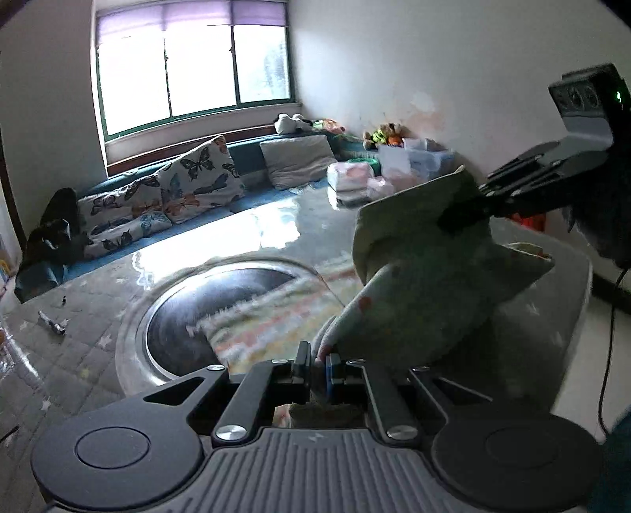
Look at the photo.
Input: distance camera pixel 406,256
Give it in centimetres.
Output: 17.4
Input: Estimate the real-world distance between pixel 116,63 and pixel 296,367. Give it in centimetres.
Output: 313.8
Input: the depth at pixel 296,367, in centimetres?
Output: 11.1
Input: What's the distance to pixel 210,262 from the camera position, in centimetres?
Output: 48.3
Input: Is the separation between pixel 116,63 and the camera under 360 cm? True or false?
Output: true
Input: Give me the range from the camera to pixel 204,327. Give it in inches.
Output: 13.6
